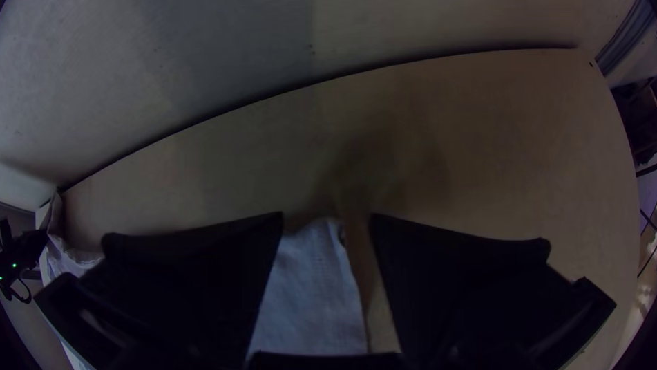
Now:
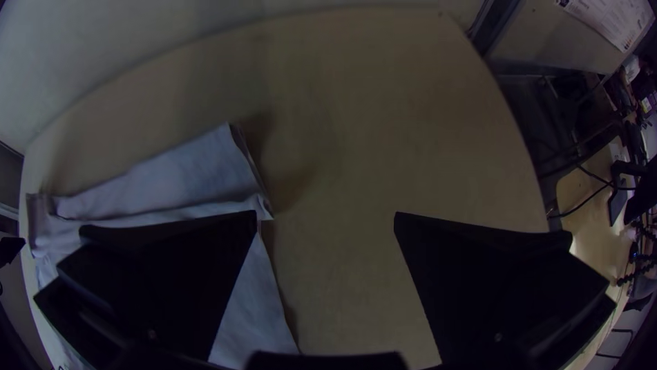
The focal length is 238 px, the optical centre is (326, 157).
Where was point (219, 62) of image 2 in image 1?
[237, 214]
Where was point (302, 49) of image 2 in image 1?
[436, 192]
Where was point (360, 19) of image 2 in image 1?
[521, 88]
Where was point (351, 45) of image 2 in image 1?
[523, 173]
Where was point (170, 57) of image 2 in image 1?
[146, 166]
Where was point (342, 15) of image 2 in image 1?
[488, 74]
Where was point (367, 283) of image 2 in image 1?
out of view
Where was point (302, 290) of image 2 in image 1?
out of view
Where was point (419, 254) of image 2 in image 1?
on the gripper
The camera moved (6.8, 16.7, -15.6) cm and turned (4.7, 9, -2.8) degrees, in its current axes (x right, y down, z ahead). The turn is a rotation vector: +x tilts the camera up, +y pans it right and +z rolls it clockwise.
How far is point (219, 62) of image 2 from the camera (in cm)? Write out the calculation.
Match in image 1: (237, 214)
Lens distortion: too large to triangulate
Depth ~ 27.5 cm
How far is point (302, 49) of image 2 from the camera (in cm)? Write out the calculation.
Match in image 1: (436, 192)
Lens distortion: too large to triangulate
Depth ~ 27.7 cm
